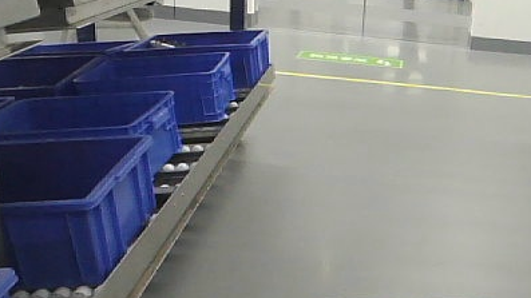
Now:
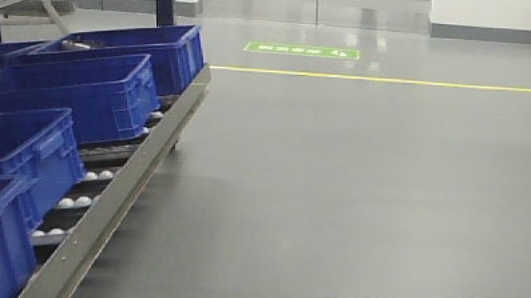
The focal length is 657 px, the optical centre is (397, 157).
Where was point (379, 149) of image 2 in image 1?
[421, 146]
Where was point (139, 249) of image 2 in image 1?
[215, 219]
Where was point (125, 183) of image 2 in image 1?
[212, 156]
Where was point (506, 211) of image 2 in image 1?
out of view
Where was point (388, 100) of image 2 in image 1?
[429, 105]
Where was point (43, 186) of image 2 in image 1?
[154, 151]
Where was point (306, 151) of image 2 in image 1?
[355, 146]
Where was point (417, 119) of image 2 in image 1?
[456, 122]
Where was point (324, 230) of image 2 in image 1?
[372, 211]
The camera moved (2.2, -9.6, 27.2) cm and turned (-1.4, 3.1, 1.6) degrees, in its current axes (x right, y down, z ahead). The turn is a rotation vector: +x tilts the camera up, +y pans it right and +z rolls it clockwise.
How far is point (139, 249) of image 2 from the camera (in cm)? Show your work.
Match in image 1: (215, 219)
Lens distortion: small
Corrected for the turn = (215, 219) rotated by (1.4, -3.1, -1.6) degrees = (178, 209)
Shift in y = 209 − 249 = -40 px
Pixels from centre = 209 − 157 = 52 px
Depth = (focal length × move down − pixels from centre × move ahead) ÷ shift = (657 × (-9.6) − 52 × 27.2) ÷ (-40) = (-6307.2 − 1414.4) ÷ (-40) = -7721.6 ÷ (-40) = 193.0 cm
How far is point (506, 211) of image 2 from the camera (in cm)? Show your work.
Match in image 1: out of view, so can't triangulate
Estimated depth ≈ 237.1 cm
